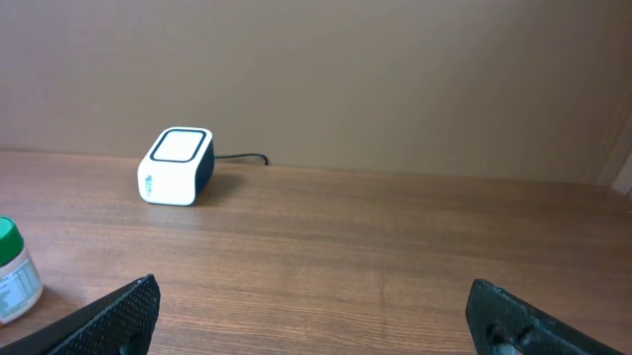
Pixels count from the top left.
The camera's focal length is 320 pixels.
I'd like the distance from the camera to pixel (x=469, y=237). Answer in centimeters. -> Pixel (x=469, y=237) sits about 45.0 cm away.
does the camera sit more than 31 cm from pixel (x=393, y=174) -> yes
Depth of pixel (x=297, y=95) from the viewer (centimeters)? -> That's 58.8 cm.
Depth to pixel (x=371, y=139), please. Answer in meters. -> 0.617 m or so.
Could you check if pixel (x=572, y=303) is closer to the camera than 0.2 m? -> no
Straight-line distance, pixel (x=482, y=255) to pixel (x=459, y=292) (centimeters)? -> That's roughly 8.6 cm.
